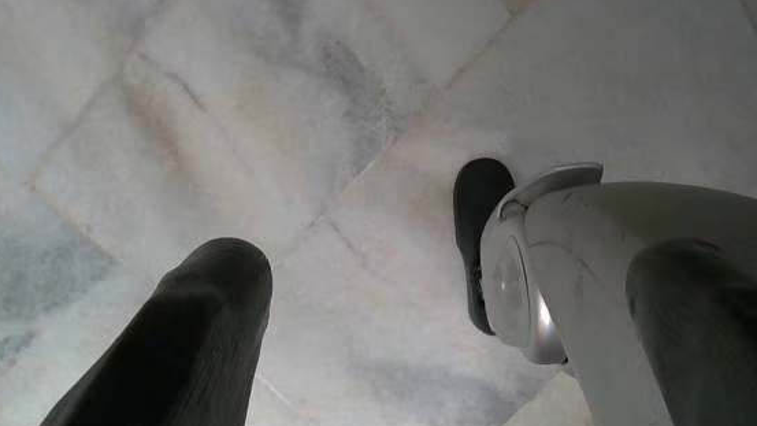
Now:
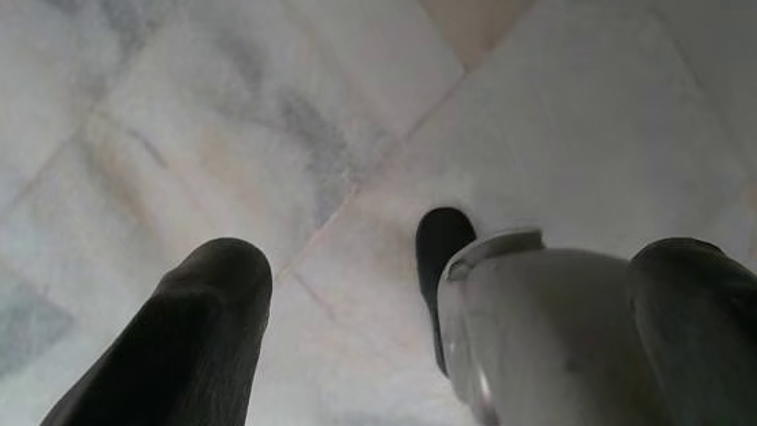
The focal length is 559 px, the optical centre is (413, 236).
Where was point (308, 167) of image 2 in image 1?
[346, 114]
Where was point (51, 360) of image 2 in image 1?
[93, 298]
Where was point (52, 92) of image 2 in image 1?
[92, 31]
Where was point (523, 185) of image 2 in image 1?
[565, 138]
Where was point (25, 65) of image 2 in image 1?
[65, 3]
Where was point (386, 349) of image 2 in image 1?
[419, 300]
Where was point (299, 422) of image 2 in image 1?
[331, 367]
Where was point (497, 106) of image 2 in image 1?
[542, 54]
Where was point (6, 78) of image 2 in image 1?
[47, 17]
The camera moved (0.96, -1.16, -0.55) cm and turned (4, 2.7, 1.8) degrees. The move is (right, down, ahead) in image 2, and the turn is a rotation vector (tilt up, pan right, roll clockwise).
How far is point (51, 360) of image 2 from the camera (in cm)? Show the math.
In image 1: (93, 298)
Lens distortion: small
With the camera's turn undone = (93, 298) rotated by (-4, -2.7, -1.8) degrees = (56, 351)
Disparity in y = 351 - 360 = -9 px, too small to triangulate
Depth: about 59.2 cm
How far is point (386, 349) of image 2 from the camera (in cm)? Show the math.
In image 1: (419, 300)
Lens distortion: small
With the camera's turn undone = (419, 300) rotated by (-4, -2.7, -1.8) degrees = (395, 340)
Disparity in x = 395 - 386 = 9 px, too small to triangulate
Depth: about 60.2 cm
